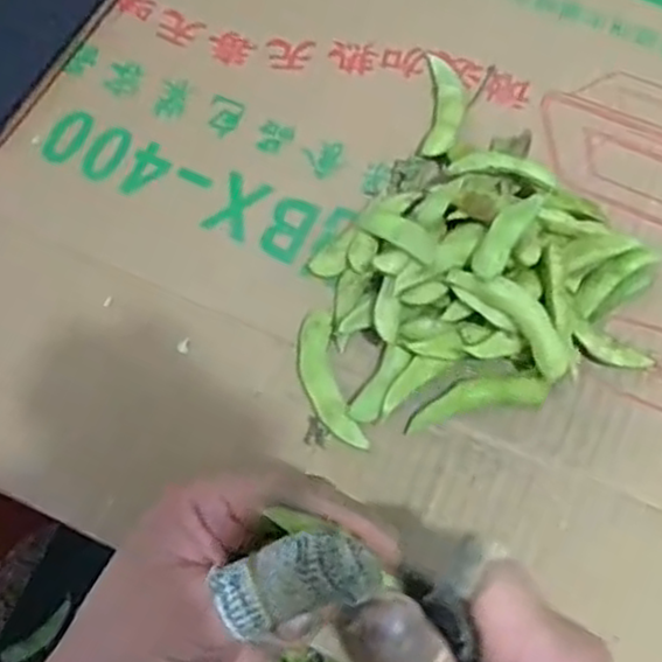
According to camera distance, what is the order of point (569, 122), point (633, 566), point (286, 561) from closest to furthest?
point (286, 561) → point (633, 566) → point (569, 122)

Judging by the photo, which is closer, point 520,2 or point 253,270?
point 253,270

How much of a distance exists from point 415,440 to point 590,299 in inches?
4.34

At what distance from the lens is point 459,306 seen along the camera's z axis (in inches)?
14.83

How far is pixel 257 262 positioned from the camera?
407 millimetres

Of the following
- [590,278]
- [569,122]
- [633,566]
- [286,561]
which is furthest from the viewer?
[569,122]

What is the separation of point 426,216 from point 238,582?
193 mm

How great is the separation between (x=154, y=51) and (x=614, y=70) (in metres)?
0.258

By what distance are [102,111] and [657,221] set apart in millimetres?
295

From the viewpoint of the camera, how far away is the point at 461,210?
38.1 cm

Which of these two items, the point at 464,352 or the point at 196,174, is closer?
the point at 464,352

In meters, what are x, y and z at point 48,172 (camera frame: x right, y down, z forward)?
(-0.145, -0.081, 0.414)

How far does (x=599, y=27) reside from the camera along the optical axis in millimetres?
472

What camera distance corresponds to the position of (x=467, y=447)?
0.377 meters

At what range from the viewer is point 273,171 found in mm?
425

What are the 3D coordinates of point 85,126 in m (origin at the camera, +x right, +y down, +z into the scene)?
(-0.130, -0.108, 0.429)

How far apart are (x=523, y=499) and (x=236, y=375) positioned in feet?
0.459

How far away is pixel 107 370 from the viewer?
373 millimetres

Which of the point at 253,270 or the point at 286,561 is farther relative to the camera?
the point at 253,270

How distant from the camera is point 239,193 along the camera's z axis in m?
0.419

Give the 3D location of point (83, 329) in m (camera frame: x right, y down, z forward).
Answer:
(-0.116, -0.001, 0.380)

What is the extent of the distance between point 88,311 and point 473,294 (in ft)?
0.586

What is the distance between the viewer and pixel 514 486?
37.1 cm
